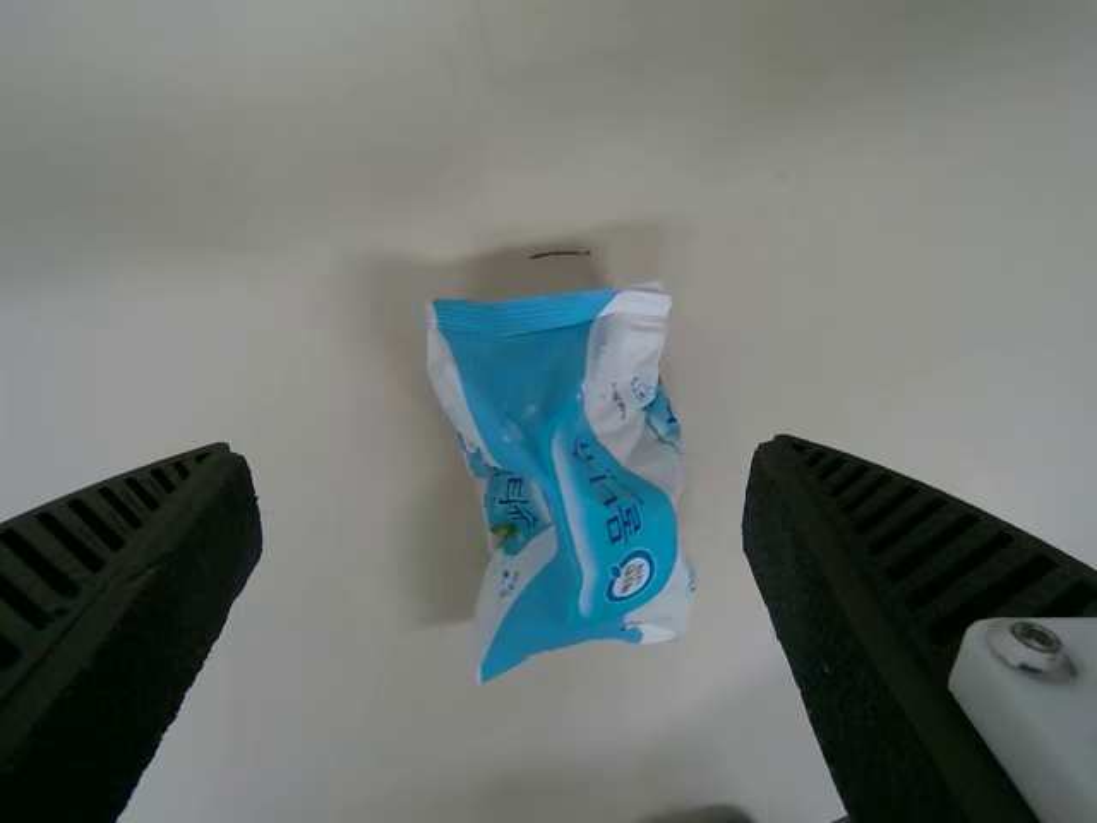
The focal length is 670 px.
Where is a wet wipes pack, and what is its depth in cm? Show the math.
Pixel: (545, 381)
Edge pixels: (546, 296), (575, 641)
Size in pixels = √((575 − 546)² + (641 − 296)²) = 346 px
True size ≈ 11.2 cm
Distance from the camera = focal length × true size ÷ size in pixels = 670 × 11.2 ÷ 346 = 21.7 cm
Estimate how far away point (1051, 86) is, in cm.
29.4
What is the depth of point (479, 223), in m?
0.249
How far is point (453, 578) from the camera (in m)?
0.259
